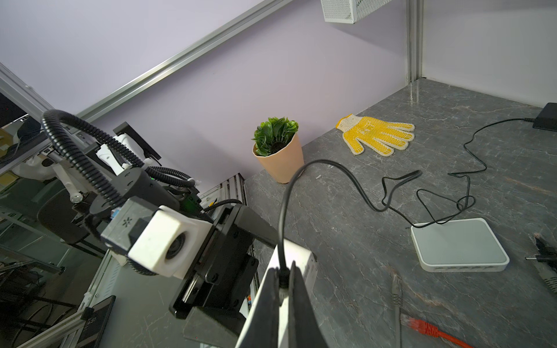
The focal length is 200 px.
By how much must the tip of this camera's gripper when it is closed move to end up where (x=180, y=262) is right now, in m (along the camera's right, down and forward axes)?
(-0.073, 0.014, 0.049)

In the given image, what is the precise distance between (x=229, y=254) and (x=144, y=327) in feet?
1.550

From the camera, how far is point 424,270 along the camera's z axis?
318 mm

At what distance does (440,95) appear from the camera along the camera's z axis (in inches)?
22.65

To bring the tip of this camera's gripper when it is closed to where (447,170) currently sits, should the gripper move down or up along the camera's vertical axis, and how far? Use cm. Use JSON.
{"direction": "up", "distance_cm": 4.4}

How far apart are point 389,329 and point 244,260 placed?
0.815ft

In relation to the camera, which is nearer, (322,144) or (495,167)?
(495,167)

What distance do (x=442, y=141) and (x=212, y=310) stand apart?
0.564m

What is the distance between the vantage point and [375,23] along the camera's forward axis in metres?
0.598

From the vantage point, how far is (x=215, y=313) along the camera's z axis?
0.547ft

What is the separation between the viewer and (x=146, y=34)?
1.539 ft

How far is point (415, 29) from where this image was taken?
2.021 ft

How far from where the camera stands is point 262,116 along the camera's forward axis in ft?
2.143

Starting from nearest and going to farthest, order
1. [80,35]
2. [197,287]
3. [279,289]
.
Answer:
[279,289], [197,287], [80,35]

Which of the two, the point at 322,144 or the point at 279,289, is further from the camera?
the point at 322,144

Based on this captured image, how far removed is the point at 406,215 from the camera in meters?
0.388

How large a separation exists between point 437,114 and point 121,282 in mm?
1025

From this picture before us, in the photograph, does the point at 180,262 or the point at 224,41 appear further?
the point at 224,41

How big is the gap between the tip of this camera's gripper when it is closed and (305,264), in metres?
0.032

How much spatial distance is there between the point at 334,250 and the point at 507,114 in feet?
1.604

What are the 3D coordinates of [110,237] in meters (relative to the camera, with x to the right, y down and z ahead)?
(-0.108, 0.042, 0.124)

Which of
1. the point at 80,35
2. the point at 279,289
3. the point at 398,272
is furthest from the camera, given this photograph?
the point at 80,35

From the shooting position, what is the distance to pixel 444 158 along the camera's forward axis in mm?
436

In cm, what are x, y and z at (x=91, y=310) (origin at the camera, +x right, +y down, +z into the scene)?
(-53.9, 37.9, 55.3)

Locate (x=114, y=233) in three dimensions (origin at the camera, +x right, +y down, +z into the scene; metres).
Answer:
(-0.107, 0.040, 0.125)

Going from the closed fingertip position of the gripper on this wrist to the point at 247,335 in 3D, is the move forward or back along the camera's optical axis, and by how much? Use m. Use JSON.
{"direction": "back", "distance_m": 0.034}

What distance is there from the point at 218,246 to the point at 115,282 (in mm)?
682
